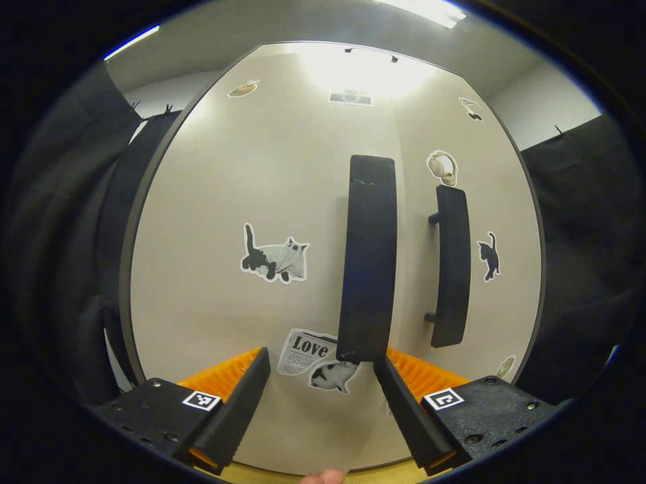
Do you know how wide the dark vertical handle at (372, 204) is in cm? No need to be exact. I'd say 3 centimetres.
